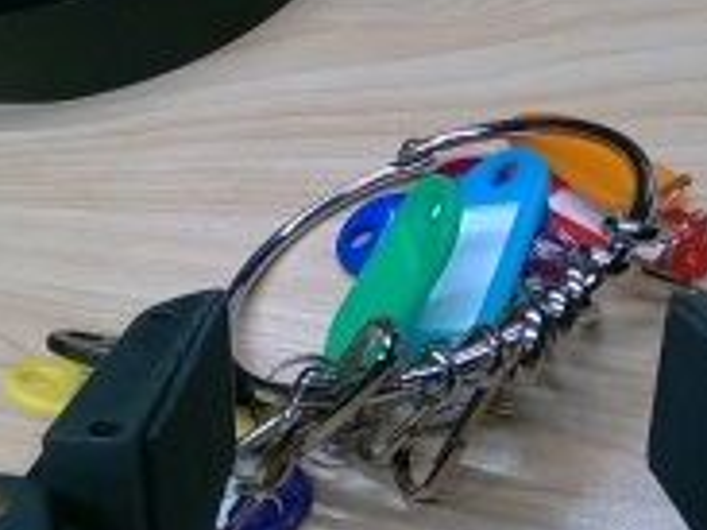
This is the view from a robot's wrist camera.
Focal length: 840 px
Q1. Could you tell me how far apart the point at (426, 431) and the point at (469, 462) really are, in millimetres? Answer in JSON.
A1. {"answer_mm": 9}

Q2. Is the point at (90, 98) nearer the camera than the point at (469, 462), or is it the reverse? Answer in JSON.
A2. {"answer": "point at (469, 462)"}

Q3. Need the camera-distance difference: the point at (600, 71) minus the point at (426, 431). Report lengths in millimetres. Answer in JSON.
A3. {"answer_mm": 68}

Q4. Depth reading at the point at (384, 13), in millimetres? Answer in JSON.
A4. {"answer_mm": 260}

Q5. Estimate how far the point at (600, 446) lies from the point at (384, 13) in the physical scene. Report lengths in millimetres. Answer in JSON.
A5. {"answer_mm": 165}

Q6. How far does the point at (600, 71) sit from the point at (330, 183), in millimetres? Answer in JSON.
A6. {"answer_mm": 74}

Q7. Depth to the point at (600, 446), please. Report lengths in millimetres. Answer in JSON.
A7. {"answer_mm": 137}

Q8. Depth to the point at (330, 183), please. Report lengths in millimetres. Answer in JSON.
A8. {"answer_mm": 207}

